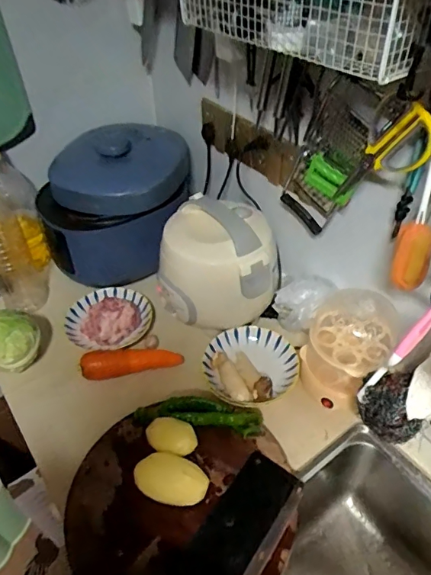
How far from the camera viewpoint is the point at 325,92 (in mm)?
680

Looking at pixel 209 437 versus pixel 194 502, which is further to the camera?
pixel 209 437

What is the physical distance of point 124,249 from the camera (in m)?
0.94

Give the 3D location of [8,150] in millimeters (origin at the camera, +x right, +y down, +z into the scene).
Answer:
(-443, -292, 969)

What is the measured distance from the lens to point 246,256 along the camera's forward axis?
787 mm

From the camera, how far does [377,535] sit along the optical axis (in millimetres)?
814

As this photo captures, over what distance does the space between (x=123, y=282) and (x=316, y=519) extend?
62.2 centimetres

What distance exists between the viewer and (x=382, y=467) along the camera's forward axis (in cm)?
84.6

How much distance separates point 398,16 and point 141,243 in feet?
2.06

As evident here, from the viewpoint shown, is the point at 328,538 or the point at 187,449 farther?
the point at 328,538

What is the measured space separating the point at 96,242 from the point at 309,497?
63.3 centimetres

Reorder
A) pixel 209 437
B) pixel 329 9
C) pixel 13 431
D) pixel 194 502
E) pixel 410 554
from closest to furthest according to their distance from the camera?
1. pixel 329 9
2. pixel 194 502
3. pixel 209 437
4. pixel 410 554
5. pixel 13 431

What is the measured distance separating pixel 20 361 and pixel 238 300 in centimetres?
41.0

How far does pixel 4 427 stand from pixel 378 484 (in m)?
1.01

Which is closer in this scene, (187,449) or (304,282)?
(187,449)

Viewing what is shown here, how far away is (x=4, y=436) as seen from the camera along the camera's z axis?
4.219 ft

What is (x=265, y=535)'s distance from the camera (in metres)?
0.59

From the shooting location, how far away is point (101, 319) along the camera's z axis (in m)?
0.87

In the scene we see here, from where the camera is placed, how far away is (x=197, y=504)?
638 millimetres

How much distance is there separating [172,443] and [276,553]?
200 millimetres

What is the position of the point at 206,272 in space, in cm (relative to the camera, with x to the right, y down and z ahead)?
(-1.6, -2.6, 78.8)

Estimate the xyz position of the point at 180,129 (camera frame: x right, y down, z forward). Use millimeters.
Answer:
(-82, -369, 1054)

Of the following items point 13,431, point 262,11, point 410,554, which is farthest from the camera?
point 13,431
